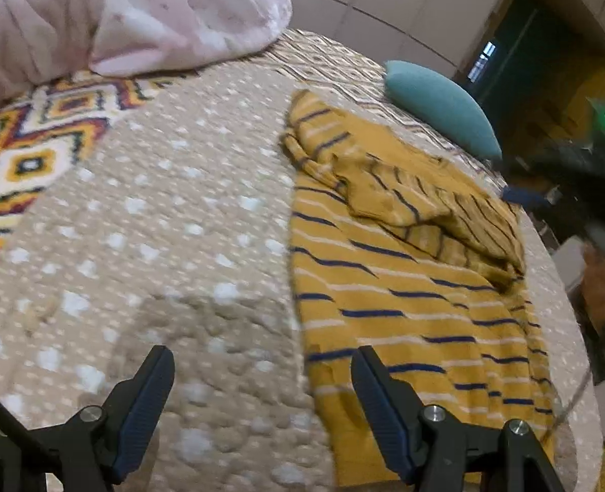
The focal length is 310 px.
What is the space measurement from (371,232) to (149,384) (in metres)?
0.237

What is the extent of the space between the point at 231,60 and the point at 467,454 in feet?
2.171

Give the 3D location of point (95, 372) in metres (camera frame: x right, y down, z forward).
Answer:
(-0.100, 0.061, 0.118)

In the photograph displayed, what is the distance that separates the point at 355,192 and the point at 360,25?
2.014 metres

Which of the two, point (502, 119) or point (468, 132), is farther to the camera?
point (502, 119)

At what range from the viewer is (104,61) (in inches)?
12.94

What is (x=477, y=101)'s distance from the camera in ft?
8.688

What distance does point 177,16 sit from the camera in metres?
0.336

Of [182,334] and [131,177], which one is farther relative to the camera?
[131,177]

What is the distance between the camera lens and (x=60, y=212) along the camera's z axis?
0.559 feet

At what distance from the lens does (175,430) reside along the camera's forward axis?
0.119m

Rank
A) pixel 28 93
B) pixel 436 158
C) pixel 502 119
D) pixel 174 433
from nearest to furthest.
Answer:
pixel 174 433 → pixel 28 93 → pixel 436 158 → pixel 502 119

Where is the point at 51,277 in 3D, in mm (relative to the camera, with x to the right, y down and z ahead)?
(-146, 16, 139)

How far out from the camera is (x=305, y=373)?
0.177 m

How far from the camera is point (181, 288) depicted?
17.9 centimetres

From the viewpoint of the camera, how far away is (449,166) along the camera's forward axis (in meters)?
0.535

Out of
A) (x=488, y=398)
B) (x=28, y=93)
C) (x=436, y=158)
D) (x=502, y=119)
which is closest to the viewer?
(x=488, y=398)

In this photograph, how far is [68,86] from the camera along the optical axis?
0.965 feet

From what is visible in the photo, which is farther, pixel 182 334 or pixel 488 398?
pixel 488 398

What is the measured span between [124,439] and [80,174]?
225 mm

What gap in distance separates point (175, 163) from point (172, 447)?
22.4 cm

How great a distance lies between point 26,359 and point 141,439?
0.097 m

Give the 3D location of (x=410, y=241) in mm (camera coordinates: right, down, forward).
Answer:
(111, -6, 306)
